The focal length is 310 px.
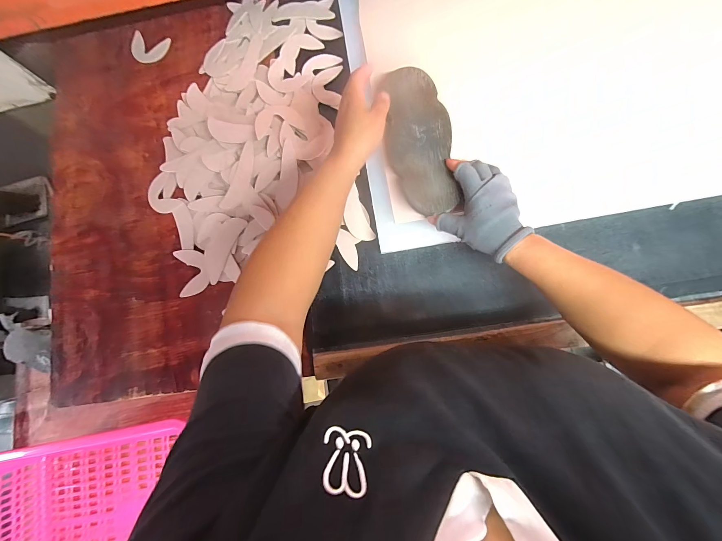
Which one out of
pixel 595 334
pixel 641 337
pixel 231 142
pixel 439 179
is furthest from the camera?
pixel 231 142

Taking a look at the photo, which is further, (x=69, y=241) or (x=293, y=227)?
(x=69, y=241)

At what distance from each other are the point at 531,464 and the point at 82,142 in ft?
2.44

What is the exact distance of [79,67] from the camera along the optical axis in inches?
22.46

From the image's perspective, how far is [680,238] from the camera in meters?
0.42

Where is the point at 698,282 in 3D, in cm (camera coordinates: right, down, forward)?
(45.2, 1.7, 41.5)

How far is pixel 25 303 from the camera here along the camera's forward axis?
1.54 m

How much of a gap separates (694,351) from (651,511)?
7.09 inches

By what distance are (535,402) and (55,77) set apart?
899mm

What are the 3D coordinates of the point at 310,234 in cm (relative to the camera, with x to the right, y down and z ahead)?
(-5.2, -3.7, 31.9)

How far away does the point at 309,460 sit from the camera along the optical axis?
18.3cm

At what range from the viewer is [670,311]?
10.81 inches

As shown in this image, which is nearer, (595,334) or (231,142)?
(595,334)

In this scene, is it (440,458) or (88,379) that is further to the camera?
(88,379)

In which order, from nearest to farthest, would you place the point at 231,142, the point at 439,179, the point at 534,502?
the point at 534,502 → the point at 439,179 → the point at 231,142

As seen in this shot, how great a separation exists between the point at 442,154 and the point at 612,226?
256 millimetres

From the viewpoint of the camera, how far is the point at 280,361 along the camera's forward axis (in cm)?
25.1

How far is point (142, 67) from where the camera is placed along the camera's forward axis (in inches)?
21.59

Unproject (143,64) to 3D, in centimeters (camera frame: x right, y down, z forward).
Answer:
(-38.6, -36.4, 54.9)

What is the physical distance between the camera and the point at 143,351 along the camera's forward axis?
1.529ft

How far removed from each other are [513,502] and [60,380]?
631 millimetres

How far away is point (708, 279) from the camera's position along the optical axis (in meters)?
0.41

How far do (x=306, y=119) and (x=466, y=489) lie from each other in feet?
1.60
